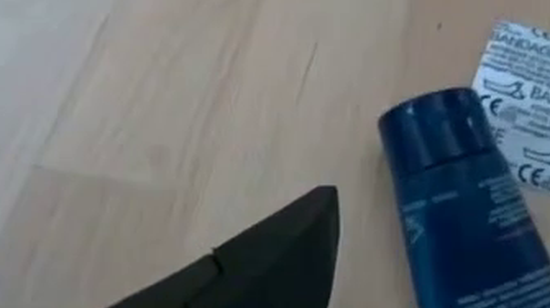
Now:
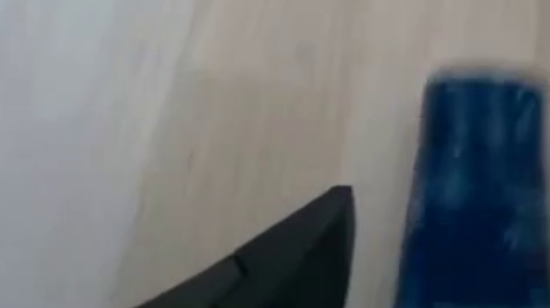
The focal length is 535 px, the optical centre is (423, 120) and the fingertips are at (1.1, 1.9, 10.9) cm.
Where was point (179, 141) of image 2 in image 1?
[23, 241]
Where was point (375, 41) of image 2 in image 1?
[229, 143]
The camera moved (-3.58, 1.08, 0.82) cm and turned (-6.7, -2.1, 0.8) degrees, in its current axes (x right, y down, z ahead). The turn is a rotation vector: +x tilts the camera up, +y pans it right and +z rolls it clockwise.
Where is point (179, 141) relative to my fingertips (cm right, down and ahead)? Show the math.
Match in image 1: (23, 241)
Lens distortion: small
With the camera's turn undone = (23, 241) rotated by (6.7, 2.1, -0.8) degrees = (61, 180)
Parallax in x = 61 − 179 = -118 px
Pixels from centre = 61 − 423 = -362 px
Depth = (focal length × move right − pixels from centre × move ahead) ÷ parallax = (535 × (-3.58) − (-362) × 0.82) ÷ (-118) = (-1915.3 − (-296.84)) ÷ (-118) = -1618.46 ÷ (-118) = 13.7 cm
Right of the camera = (x − centre x) × depth ÷ focal length = (179 − 423) × 13.7 ÷ 535 = -6.2 cm
Down from the camera = (y − centre y) × depth ÷ focal length = (141 − 120) × 13.7 ÷ 535 = 0.5 cm
From the fingertips = (right, down, depth) − fingertips = (-6.2, 0.5, 13.7) − (1.1, 1.9, 10.9) = (-7.3, -1.4, 2.8) cm
Is that point where the fingertips would close? no
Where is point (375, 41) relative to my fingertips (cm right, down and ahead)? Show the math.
Match in image 1: (229, 143)
Lens distortion: small
With the camera's turn undone = (229, 143) rotated by (6.7, 2.1, -0.8) degrees = (251, 83)
Parallax in x = 251 − 375 = -124 px
Pixels from centre = 251 − 423 = -172 px
Depth = (focal length × move right − pixels from centre × move ahead) ÷ parallax = (535 × (-3.58) − (-172) × 0.82) ÷ (-124) = (-1915.3 − (-141.04)) ÷ (-124) = -1774.26 ÷ (-124) = 14.3 cm
Right of the camera = (x − centre x) × depth ÷ focal length = (375 − 423) × 14.3 ÷ 535 = -1.3 cm
Down from the camera = (y − centre y) × depth ÷ focal length = (41 − 120) × 14.3 ÷ 535 = -2.1 cm
From the fingertips = (right, down, depth) − fingertips = (-1.3, -2.1, 14.3) − (1.1, 1.9, 10.9) = (-2.4, -4.0, 3.4) cm
Is that point where the fingertips would close? no
